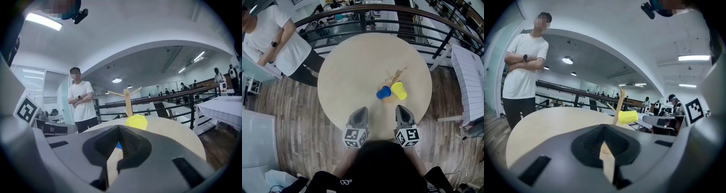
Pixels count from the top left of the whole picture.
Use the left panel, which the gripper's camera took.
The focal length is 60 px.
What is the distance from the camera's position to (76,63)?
1.89 m

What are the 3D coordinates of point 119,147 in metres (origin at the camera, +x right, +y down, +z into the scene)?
(-0.008, 0.318, 0.289)

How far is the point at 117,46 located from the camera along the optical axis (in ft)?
3.77

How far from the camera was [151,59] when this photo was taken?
10.185 ft

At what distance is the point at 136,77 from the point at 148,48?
469.5 centimetres

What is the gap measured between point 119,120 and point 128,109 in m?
0.64

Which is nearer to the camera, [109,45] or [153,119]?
[153,119]

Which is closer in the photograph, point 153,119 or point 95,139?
point 95,139

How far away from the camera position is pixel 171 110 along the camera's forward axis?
3.48 m

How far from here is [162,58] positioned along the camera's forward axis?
2.90m

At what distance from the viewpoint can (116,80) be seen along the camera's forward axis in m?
3.00

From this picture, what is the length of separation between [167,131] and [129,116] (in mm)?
385

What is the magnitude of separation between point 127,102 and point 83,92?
979 mm

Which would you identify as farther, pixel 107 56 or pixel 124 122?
pixel 107 56

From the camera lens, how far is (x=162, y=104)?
200.10 inches

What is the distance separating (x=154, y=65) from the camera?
3.70 metres

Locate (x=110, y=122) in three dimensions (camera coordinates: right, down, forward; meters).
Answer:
(-0.135, 0.360, 0.768)

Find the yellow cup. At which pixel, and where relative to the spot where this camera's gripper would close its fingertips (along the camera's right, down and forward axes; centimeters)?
(136, 122), offset (4.9, 1.1, 2.8)
